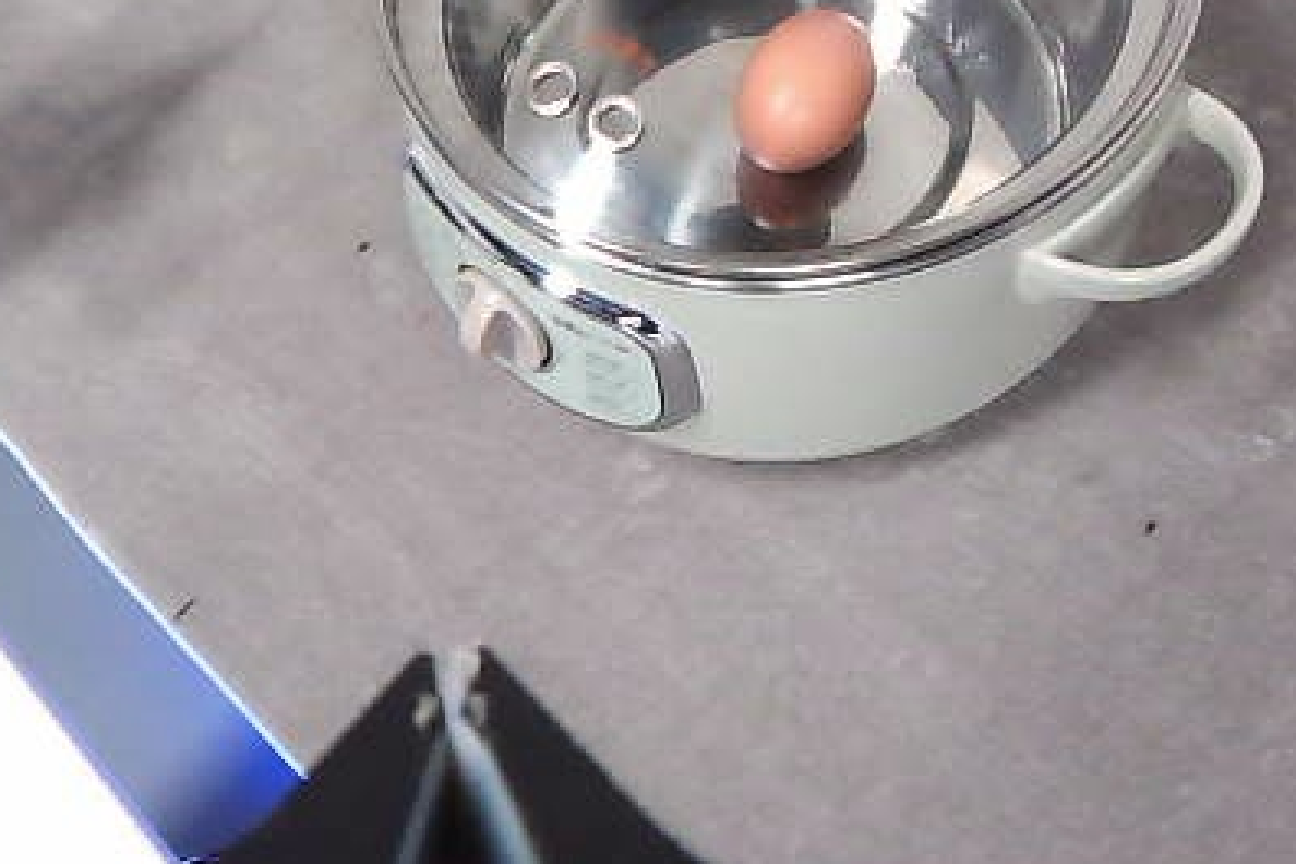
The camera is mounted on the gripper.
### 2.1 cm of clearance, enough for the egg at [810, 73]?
no

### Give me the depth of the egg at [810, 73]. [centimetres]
47.9 cm

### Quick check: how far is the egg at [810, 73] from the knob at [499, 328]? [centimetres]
13.4 cm

